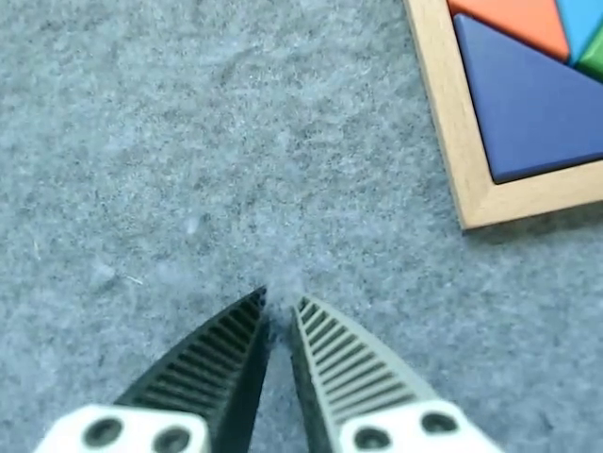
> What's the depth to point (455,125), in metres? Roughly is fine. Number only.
0.12
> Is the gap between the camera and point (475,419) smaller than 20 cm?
yes
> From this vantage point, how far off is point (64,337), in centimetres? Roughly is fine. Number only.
14
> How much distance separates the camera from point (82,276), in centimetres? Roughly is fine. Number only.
14
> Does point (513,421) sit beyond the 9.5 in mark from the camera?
no
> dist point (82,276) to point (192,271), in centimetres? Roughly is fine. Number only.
4
